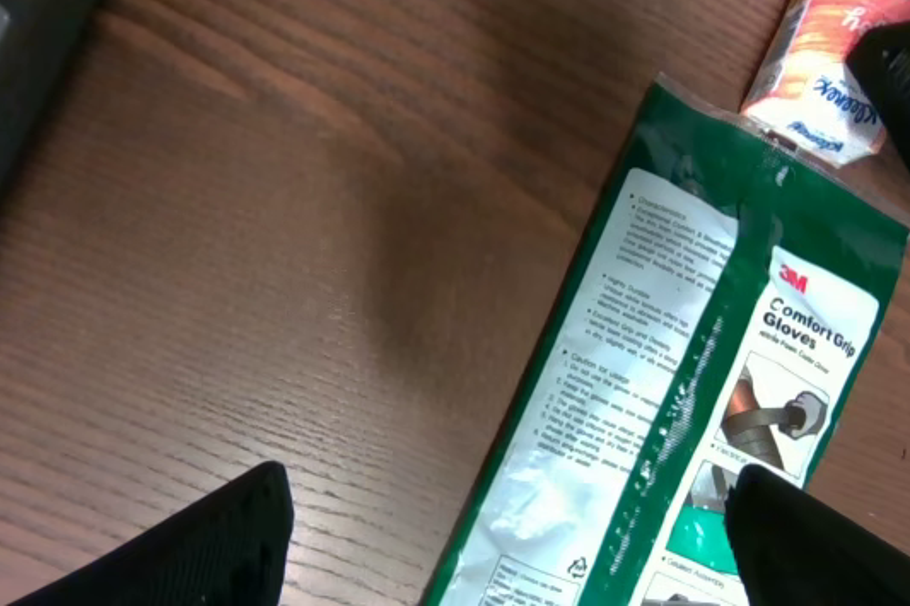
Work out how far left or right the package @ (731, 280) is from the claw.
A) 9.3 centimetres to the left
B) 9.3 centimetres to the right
B
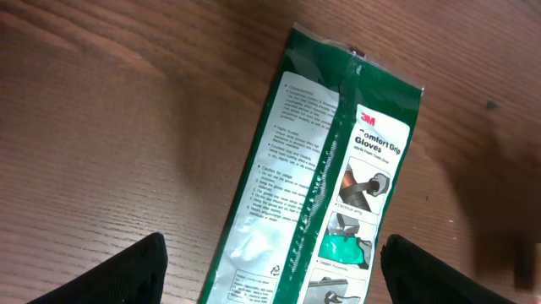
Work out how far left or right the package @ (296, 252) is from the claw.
1.9 centimetres to the right
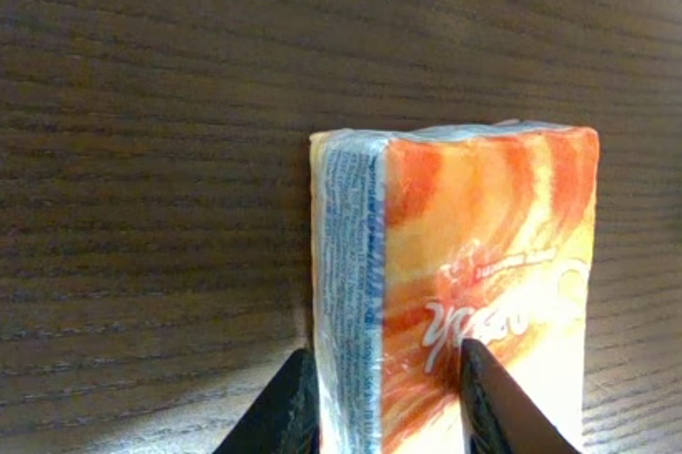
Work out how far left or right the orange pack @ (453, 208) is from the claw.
1.2 centimetres to the right
